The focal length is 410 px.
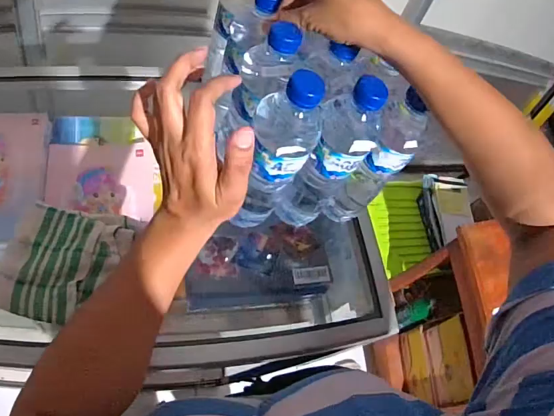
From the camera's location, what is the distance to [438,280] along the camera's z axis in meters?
1.431

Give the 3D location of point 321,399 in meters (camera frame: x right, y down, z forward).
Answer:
(0.046, 0.162, 0.323)

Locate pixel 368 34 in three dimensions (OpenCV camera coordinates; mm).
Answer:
(83, -140, 320)

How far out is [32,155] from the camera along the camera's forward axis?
1.681 feet

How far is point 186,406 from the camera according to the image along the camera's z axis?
13.41 inches

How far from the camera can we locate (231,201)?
0.322 meters

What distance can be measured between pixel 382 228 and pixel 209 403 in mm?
1331

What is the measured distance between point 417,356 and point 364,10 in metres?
1.314

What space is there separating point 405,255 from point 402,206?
0.237 metres

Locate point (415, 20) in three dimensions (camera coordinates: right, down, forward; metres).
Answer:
(0.508, -0.602, 1.247)

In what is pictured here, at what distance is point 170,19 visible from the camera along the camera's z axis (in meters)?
1.040

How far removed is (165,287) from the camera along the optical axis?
1.148 feet

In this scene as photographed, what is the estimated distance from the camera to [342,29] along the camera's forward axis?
33.2 centimetres

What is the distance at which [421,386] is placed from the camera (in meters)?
1.305

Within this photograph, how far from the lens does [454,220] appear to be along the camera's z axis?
150.7 cm
